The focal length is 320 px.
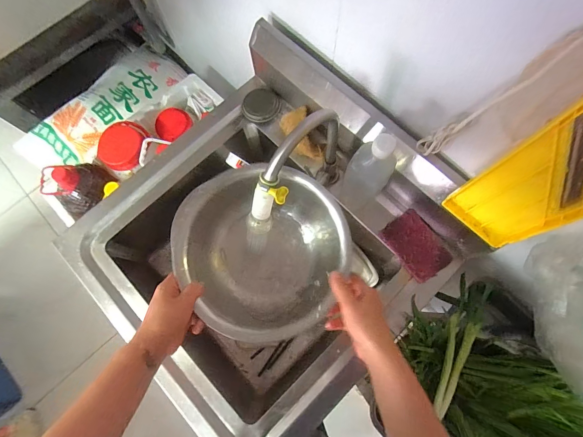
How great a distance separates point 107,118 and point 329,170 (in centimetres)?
103.9

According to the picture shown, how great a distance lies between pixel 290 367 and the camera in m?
0.749

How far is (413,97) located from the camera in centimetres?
49.6

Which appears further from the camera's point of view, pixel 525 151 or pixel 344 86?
pixel 344 86

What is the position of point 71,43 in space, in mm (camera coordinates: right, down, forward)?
(-814, -646, 1183)

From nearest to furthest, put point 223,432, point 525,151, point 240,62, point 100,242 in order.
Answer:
point 525,151, point 223,432, point 100,242, point 240,62

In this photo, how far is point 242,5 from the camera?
38.54 inches

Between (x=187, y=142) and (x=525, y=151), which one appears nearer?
(x=525, y=151)

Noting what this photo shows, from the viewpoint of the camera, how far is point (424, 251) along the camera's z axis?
603 mm

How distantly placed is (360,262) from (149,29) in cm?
120.3

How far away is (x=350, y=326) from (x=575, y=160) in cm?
31.5

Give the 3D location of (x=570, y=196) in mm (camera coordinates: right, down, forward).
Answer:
(303, -24, 348)

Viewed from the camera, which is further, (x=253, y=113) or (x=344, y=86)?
(x=253, y=113)

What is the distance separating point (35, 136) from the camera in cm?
129.9

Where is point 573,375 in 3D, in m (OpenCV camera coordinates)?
(0.386, 0.216, 0.439)

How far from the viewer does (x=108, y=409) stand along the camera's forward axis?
14.36 inches

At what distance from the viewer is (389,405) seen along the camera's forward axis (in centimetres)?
40.2

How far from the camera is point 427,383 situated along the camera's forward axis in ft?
1.825

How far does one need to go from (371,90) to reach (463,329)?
0.458 meters

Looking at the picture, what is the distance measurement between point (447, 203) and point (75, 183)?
3.133 ft

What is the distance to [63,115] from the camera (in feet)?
4.170

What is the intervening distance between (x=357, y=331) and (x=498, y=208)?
0.834 feet

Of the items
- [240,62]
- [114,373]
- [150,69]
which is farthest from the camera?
[150,69]
